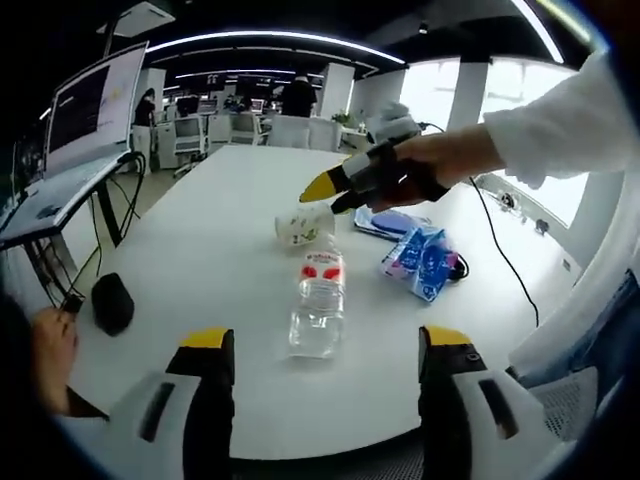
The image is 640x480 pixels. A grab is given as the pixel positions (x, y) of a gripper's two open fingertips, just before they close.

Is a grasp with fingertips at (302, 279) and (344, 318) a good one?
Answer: No

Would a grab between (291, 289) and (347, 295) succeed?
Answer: Yes

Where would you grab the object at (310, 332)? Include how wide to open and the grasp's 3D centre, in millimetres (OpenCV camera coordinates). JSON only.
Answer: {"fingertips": [[288, 290], [349, 297]], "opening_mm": 71, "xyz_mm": [-8, 65, 238]}

